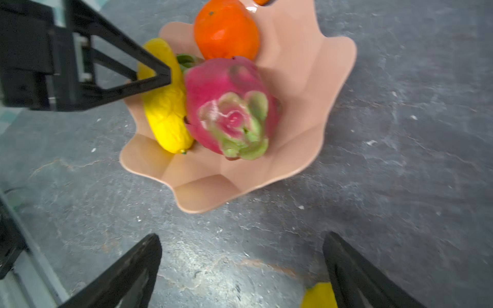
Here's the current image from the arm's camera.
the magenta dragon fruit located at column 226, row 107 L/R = left
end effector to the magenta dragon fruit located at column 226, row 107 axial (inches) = 2.6
